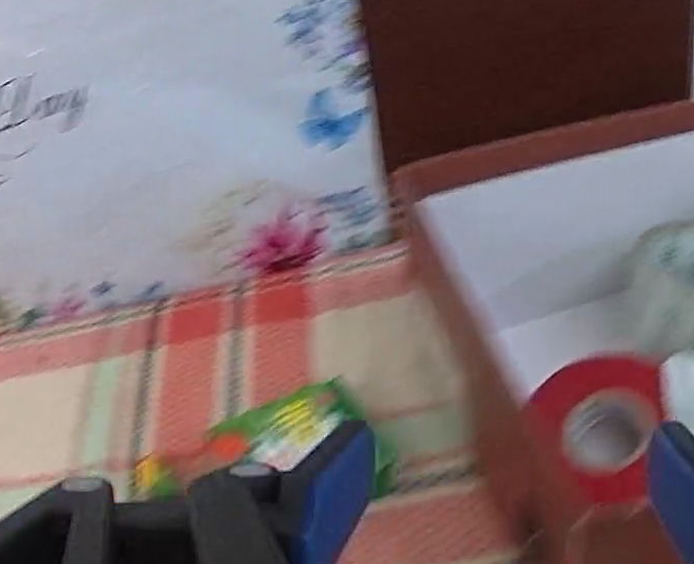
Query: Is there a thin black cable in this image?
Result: no
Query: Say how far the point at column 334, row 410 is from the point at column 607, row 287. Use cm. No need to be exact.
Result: approx. 15 centimetres
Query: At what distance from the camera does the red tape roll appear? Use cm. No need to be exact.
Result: approx. 29 centimetres
